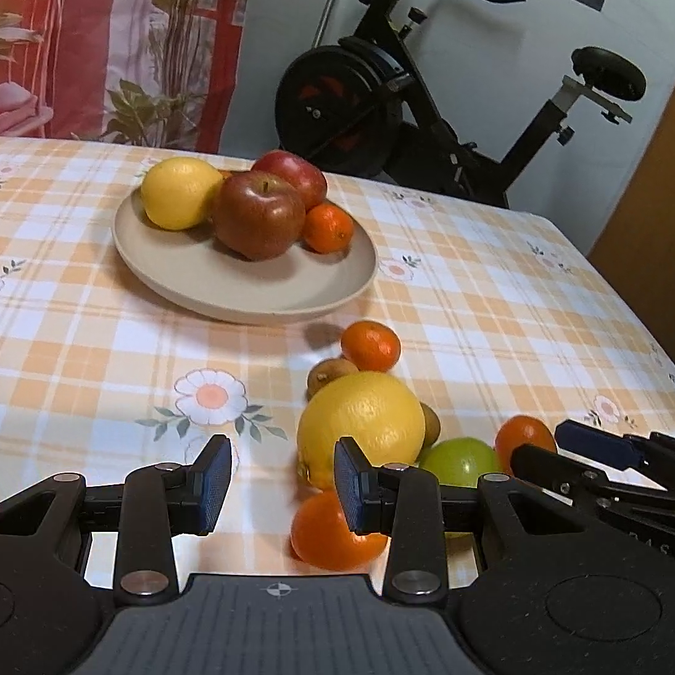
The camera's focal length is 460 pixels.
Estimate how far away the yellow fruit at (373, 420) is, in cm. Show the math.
True size ≈ 6.0 cm
Edge pixels: (297, 444), (420, 406)
Size in the image = sqrt((420 - 297)^2 + (444 - 406)^2) = 129 px
Distance from the camera = focal length * true size / size in the image = 460 * 6.0 / 129 = 21.4 cm
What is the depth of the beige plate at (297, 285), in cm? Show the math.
True size ≈ 17.3 cm
Edge pixels: (116, 245), (370, 283)
Size in the image = sqrt((370 - 116)^2 + (283 - 245)^2) = 257 px
Distance from the camera = focal length * true size / size in the image = 460 * 17.3 / 257 = 31.0 cm
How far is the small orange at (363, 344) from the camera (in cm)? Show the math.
True size ≈ 3.6 cm
Edge pixels: (340, 343), (400, 347)
Size in the image = sqrt((400 - 340)^2 + (347 - 343)^2) = 60 px
Distance from the camera = focal length * true size / size in the image = 460 * 3.6 / 60 = 27.6 cm
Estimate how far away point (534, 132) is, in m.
0.953
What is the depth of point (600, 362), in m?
0.352
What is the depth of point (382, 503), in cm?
10.2
